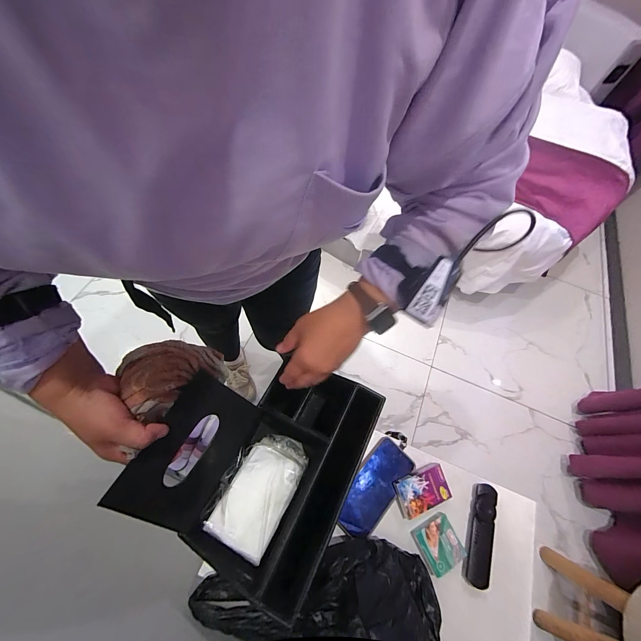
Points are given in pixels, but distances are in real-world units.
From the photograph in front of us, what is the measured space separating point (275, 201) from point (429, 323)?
192 millimetres

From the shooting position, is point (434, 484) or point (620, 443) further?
point (620, 443)

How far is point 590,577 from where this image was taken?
855 millimetres

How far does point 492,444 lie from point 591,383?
0.581 metres

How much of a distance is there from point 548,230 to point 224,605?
146.5 centimetres

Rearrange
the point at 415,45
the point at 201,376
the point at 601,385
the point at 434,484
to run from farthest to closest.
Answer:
the point at 601,385 > the point at 434,484 > the point at 201,376 > the point at 415,45

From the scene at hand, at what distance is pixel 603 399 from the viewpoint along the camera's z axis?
3.977 feet

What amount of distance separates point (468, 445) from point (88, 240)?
1.325m

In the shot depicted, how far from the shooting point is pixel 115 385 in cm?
34.0

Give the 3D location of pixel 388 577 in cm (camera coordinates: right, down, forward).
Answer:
(9.0, 33.9, 36.5)

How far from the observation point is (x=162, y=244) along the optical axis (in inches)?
7.97

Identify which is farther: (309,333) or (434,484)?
(434,484)

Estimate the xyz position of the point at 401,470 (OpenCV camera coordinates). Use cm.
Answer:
(14.4, 26.6, 49.1)

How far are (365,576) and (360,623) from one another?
52 millimetres

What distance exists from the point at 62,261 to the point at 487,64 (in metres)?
0.329

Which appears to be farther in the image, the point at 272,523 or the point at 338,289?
the point at 338,289

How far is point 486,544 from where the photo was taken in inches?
17.90

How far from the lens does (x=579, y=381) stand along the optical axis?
126.9 centimetres

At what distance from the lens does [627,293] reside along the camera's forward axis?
1433 millimetres

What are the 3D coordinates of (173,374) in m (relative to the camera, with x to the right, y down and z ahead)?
(-0.186, 0.069, 0.355)

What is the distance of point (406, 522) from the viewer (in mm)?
465

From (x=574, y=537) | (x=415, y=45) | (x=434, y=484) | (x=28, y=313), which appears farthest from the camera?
(x=574, y=537)

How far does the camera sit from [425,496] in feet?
1.546
